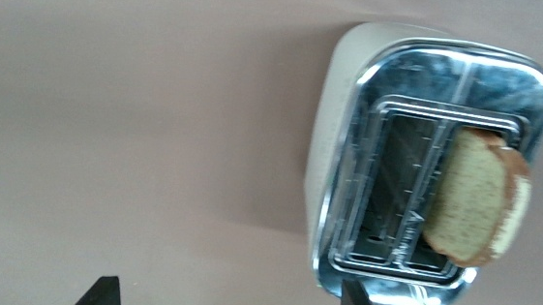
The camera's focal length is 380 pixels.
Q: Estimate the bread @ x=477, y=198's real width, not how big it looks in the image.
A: 6.9 cm
